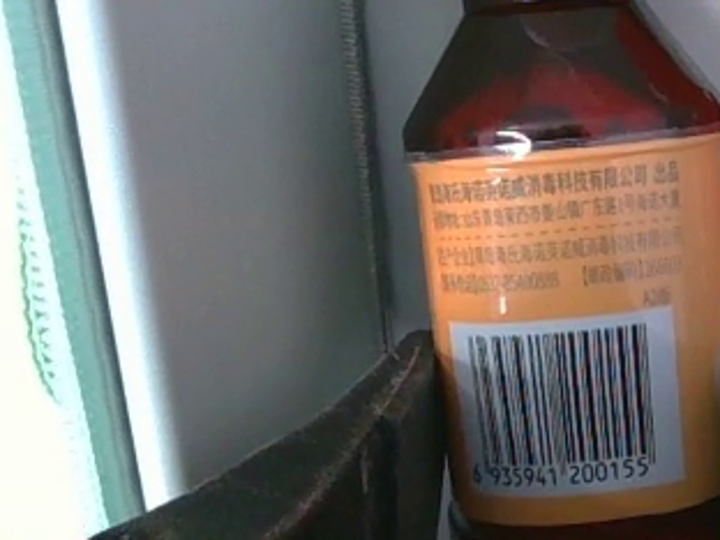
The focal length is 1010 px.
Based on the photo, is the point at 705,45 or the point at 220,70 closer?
the point at 220,70

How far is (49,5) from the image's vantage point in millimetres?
102

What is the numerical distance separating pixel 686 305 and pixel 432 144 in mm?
37

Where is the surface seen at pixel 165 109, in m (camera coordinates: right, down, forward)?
(-0.020, -0.017, 0.112)

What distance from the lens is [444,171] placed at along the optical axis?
0.123 metres

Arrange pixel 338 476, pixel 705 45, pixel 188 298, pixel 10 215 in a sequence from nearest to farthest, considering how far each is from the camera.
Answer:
1. pixel 338 476
2. pixel 188 298
3. pixel 705 45
4. pixel 10 215

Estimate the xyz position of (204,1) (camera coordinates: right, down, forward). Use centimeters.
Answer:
(-1.7, -3.1, 12.0)

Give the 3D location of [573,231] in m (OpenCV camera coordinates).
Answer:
(0.025, -0.005, 0.116)

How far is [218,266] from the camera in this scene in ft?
0.401

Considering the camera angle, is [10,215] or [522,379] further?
[10,215]

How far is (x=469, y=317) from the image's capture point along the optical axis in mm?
125

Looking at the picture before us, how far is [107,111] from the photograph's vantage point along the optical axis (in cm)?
10.4

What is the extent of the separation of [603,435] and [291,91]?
62 millimetres

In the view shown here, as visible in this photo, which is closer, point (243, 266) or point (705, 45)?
point (243, 266)

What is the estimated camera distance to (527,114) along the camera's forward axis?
117 millimetres

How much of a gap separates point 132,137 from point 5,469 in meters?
0.141

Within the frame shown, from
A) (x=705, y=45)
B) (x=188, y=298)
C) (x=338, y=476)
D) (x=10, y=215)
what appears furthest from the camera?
(x=10, y=215)

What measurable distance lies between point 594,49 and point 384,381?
47 mm

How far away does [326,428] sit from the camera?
0.108 m

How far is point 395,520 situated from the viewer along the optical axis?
0.104 m

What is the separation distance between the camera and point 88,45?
0.102 m

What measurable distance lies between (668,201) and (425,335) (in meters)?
0.041

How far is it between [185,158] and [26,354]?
0.116m
